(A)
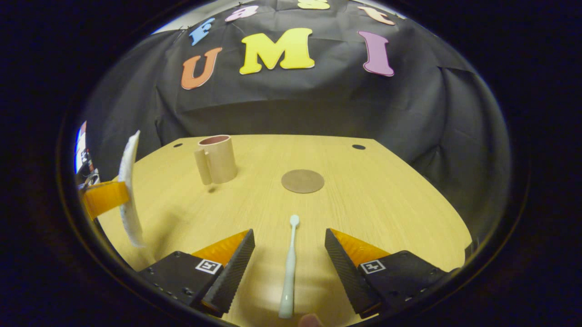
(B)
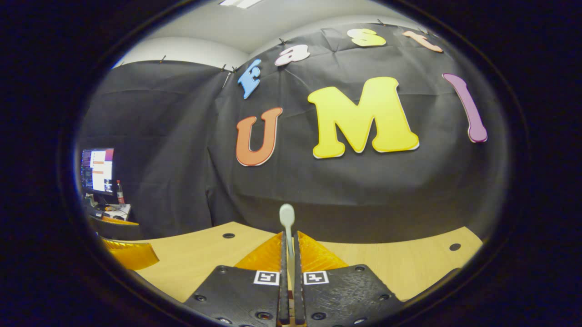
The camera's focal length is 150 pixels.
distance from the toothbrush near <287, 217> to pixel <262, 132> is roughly 24 in
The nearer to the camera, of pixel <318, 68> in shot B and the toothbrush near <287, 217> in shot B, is the toothbrush near <287, 217> in shot B.
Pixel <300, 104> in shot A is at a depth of 23 in.
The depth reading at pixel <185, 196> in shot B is 30 in.
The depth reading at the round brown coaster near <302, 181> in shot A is 12 in.
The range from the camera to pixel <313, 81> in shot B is 21 in.
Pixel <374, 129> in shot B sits 16 in from the camera.
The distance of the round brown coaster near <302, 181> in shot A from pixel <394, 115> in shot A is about 24 in.
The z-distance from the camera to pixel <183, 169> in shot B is 31 in.
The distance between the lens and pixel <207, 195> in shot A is 10 in.
